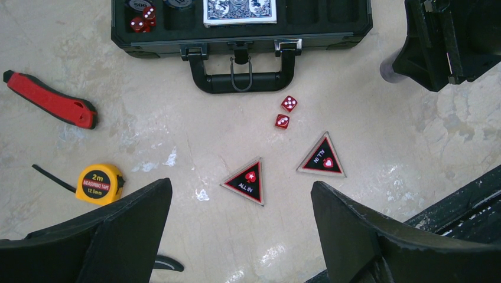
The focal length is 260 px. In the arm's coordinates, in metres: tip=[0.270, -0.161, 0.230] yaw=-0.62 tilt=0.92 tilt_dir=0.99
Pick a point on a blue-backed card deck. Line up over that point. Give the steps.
Blue-backed card deck: pixel (225, 12)
Where the gripper would land: (253, 171)
Gap right in the image ≈ -0.036 m
Gap up in the image ≈ 0.199 m
Image right, in the arm's axes = (cos(yaw), sin(yaw)) = (cos(-0.62), sin(-0.62)) = (0.814, -0.581)
Image up, in the arm's axes = (-sin(yaw), cos(yaw)) = (0.581, 0.814)
Move = gap right · image right + gap up · image up = -0.036 · (0.814, -0.581) + 0.199 · (0.581, 0.814) = (0.086, 0.183) m
New position = tip + move = (0.270, -0.161) + (0.086, 0.183) = (0.356, 0.022) m
Distance to move = √(0.086² + 0.183²) = 0.202 m
Lined up before the move (within 0.02 m)? 0.202 ≥ 0.02, so no
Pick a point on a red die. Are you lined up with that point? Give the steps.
Red die: pixel (289, 103)
Where the gripper would land: (253, 171)
Gap right in the image ≈ 0.050 m
Gap up in the image ≈ 0.096 m
Image right, in the arm's axes = (cos(yaw), sin(yaw)) = (cos(-0.62), sin(-0.62)) = (0.814, -0.581)
Image up, in the arm's axes = (-sin(yaw), cos(yaw)) = (0.581, 0.814)
Move = gap right · image right + gap up · image up = 0.050 · (0.814, -0.581) + 0.096 · (0.581, 0.814) = (0.096, 0.049) m
New position = tip + move = (0.270, -0.161) + (0.096, 0.049) = (0.366, -0.112) m
Distance to move = √(0.096² + 0.049²) = 0.108 m
Lined up (within 0.02 m)? 0.108 ≥ 0.02, so no
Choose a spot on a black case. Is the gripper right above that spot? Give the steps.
Black case: pixel (321, 25)
Where the gripper would land: (253, 171)
Gap right in the image ≈ 0.085 m
Gap up in the image ≈ 0.187 m
Image right, in the arm's axes = (cos(yaw), sin(yaw)) = (cos(-0.62), sin(-0.62)) = (0.814, -0.581)
Image up, in the arm's axes = (-sin(yaw), cos(yaw)) = (0.581, 0.814)
Move = gap right · image right + gap up · image up = 0.085 · (0.814, -0.581) + 0.187 · (0.581, 0.814) = (0.178, 0.103) m
New position = tip + move = (0.270, -0.161) + (0.178, 0.103) = (0.448, -0.058) m
Distance to move = √(0.178² + 0.103²) = 0.206 m
Lined up (within 0.02 m)? 0.206 ≥ 0.02, so no
